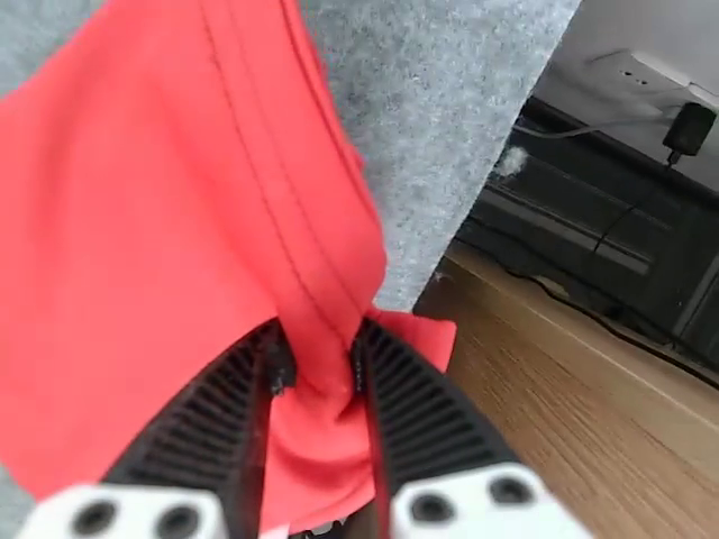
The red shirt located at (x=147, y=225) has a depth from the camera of 0.140 m.
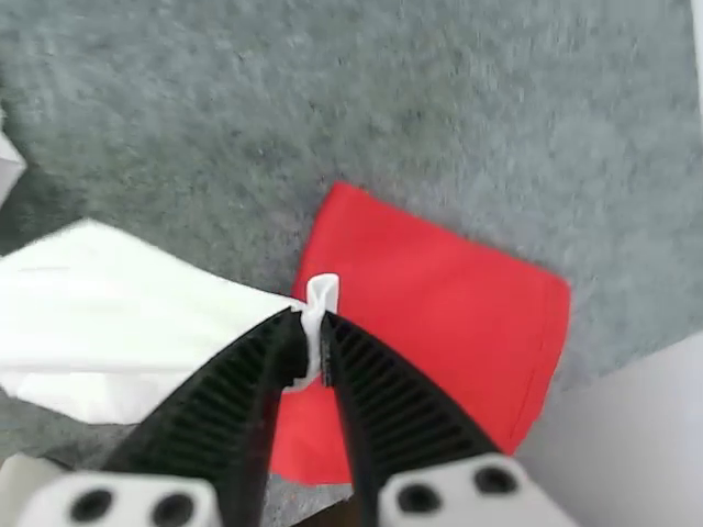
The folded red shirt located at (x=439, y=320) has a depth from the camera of 0.267 m.
